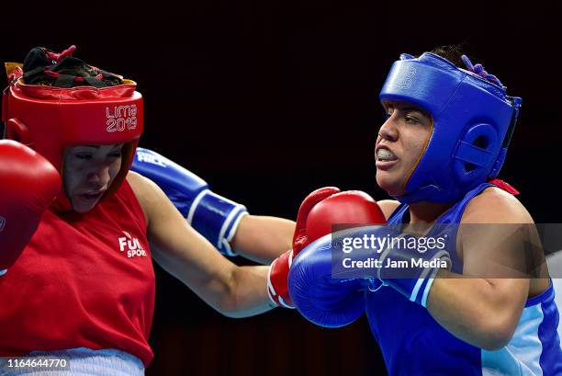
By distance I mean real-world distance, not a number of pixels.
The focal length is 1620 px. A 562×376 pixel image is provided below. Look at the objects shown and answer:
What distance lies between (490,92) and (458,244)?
443 millimetres

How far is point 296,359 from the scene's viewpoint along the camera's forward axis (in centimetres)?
917

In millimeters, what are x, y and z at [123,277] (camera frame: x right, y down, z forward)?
(-415, 235, 4280)

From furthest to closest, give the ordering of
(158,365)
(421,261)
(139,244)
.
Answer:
(158,365)
(139,244)
(421,261)

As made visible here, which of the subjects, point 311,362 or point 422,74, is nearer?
point 422,74

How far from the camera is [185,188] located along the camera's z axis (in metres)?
5.65

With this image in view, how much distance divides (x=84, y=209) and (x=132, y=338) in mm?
366

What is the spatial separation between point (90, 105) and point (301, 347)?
17.1ft

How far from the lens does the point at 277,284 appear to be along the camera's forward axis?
15.8ft

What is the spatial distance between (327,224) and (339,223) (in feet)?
0.25

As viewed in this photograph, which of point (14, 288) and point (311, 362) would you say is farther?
point (311, 362)

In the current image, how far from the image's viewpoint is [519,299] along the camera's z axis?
11.9ft

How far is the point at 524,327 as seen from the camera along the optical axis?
156 inches

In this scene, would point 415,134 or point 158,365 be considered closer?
point 415,134

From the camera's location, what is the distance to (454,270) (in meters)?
3.95

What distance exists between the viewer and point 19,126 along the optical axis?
4.16 m

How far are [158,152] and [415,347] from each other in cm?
529

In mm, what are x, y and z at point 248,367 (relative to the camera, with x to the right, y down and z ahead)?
(-184, 1008, 9135)

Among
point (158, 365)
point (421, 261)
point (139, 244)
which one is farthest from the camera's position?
point (158, 365)

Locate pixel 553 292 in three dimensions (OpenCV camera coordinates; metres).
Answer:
(0.69, 0.26, 4.10)

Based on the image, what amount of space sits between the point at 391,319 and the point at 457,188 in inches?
15.5

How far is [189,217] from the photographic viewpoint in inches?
221

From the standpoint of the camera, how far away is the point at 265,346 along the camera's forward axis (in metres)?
9.17
